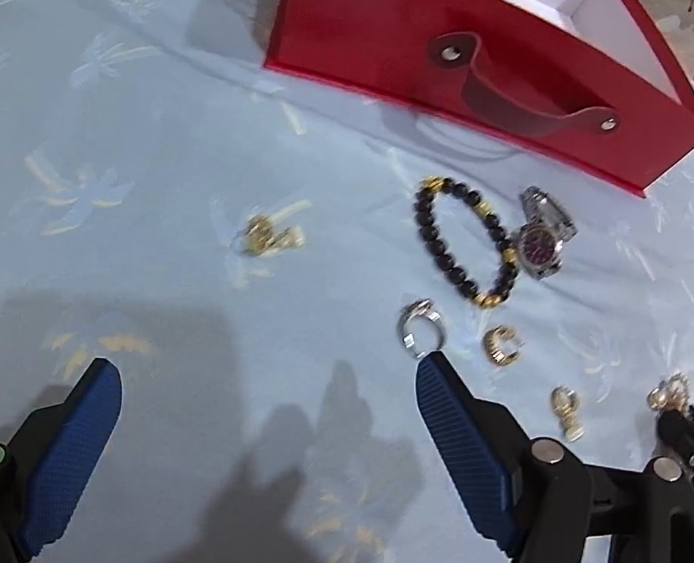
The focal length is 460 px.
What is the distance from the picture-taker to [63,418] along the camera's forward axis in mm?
77

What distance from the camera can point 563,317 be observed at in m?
0.224

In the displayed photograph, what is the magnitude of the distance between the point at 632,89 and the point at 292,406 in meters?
0.275

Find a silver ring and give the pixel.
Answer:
(420, 329)

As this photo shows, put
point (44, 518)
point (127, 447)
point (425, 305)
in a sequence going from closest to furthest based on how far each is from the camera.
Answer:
point (44, 518), point (127, 447), point (425, 305)

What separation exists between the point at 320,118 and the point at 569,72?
0.157 m

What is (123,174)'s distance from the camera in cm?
17.6

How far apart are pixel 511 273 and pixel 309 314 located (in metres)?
0.108

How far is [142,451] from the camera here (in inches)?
5.10

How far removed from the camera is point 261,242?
0.604 ft

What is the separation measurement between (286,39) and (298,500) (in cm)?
22.9

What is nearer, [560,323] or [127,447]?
[127,447]

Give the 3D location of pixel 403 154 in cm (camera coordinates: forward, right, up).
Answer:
(23.8, 3.1, 6.6)

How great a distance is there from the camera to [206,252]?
0.173 m

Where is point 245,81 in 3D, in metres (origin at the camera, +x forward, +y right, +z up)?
(0.234, -0.054, 0.111)

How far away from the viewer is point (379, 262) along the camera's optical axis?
0.656 feet

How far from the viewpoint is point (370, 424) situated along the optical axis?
0.162m

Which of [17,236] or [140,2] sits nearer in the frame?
[17,236]
